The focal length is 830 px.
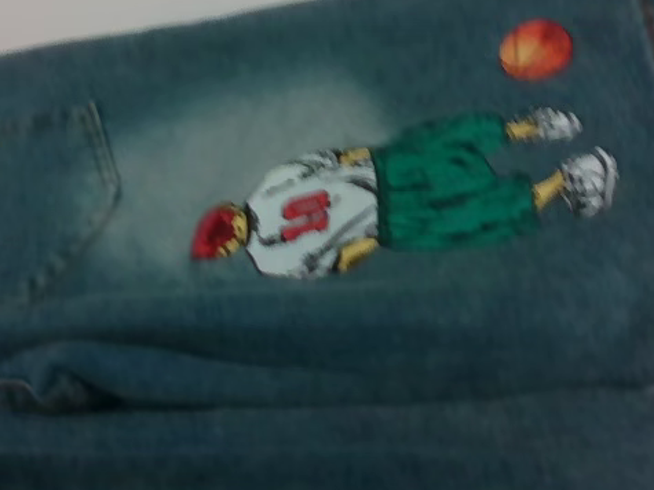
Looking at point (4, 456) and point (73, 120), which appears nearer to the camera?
point (4, 456)

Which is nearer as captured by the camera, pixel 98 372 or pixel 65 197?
pixel 98 372

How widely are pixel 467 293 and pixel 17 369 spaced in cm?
16.0

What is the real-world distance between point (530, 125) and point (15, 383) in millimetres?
199

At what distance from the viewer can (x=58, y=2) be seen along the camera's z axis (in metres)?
0.47

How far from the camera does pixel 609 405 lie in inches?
9.37

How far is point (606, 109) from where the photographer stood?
0.28 meters

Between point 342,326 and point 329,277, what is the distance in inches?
0.87

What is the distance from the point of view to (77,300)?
12.50 inches

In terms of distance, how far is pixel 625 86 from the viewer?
0.28m

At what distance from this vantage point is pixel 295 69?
0.35m

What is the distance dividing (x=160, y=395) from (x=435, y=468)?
0.309ft

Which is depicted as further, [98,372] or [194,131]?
[194,131]

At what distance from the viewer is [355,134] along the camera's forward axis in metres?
0.32

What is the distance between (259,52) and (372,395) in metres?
0.17

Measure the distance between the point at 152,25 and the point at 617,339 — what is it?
289 mm

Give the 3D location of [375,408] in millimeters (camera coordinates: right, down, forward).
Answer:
(15, 50, 259)

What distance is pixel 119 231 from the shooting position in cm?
34.1

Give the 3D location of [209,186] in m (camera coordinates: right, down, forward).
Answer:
(-0.047, -0.024, 0.334)

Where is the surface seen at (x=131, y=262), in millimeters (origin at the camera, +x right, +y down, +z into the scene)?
(-77, 7, 330)

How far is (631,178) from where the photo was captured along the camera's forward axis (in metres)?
0.26
